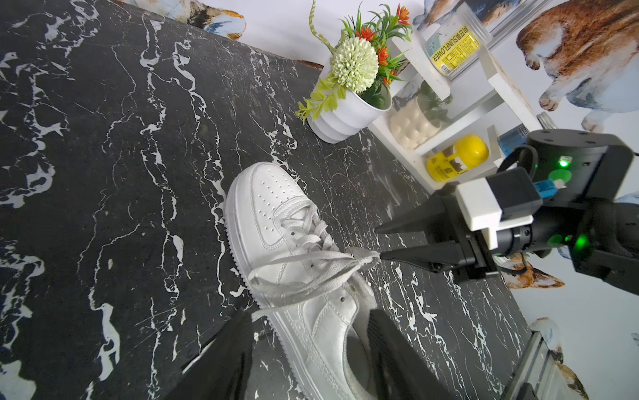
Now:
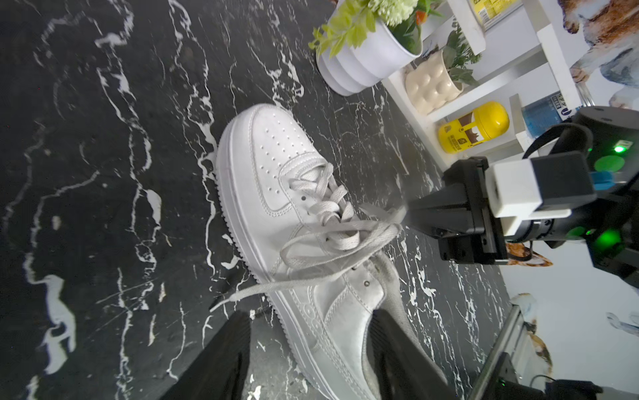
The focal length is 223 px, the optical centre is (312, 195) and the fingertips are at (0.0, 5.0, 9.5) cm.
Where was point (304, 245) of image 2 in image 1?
[294, 272]
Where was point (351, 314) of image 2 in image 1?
[331, 326]
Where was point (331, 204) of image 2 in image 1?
[313, 236]
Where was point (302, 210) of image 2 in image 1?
[292, 243]
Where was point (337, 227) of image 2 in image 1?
[319, 255]
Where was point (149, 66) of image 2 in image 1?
[176, 143]
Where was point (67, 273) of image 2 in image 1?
[116, 301]
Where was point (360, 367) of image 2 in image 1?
[343, 373]
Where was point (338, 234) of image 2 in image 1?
[319, 260]
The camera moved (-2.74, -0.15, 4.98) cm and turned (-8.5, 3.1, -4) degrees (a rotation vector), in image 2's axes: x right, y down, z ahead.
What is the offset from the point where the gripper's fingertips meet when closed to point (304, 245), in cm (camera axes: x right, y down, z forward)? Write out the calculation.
Same point in image 1: (294, 272)
Lens distortion: small
With the camera's turn undone = (294, 272) rotated by (8.5, -3.1, 4) degrees = (279, 235)
Shift in x = 279 - 304 = -25 px
Pixels from centre = 279 - 312 = -33 px
Depth = (focal length · move right - pixels from centre · move ahead) / shift = (223 · (-2.74) - (-33) · 4.98) / (-25) = (-611.02 - (-164.34)) / (-25) = -446.68 / (-25) = 17.9 cm
Right of the camera ≈ -0.6 cm
Down from the camera ≈ 3.8 cm
From the fingertips = (right, down, depth) - fingertips = (-0.6, 3.8, 17.9) - (0.0, 5.0, 9.5) = (-0.6, -1.2, 8.4) cm
Between the fingers? no
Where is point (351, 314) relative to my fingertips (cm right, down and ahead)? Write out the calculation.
Same point in image 1: (331, 326)
Lens distortion: small
With the camera's turn undone = (331, 326) rotated by (8.5, -3.1, 4) degrees = (311, 285)
Shift in x = 311 - 351 = -40 px
Pixels from centre = 311 - 312 = -1 px
Depth = (focal length · move right - pixels from centre · move ahead) / shift = (223 · (-2.74) - (-1) · 4.98) / (-40) = (-611.02 - (-4.98)) / (-40) = -606.04 / (-40) = 15.2 cm
Right of the camera ≈ 2.6 cm
Down from the camera ≈ 7.6 cm
From the fingertips = (right, down, depth) - fingertips = (2.6, 7.6, 15.2) - (0.0, 5.0, 9.5) = (2.6, 2.6, 5.7) cm
Between the fingers? no
